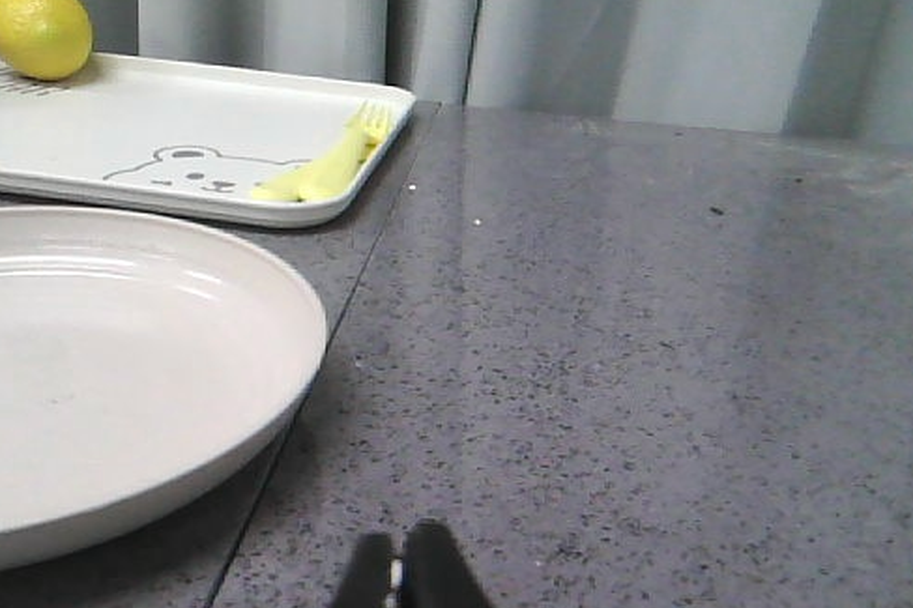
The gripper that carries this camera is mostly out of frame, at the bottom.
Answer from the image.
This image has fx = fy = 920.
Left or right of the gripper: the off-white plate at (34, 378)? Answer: left
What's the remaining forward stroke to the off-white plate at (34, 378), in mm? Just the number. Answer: 170
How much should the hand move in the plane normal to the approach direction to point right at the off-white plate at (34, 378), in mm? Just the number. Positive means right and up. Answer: [-118, -40]
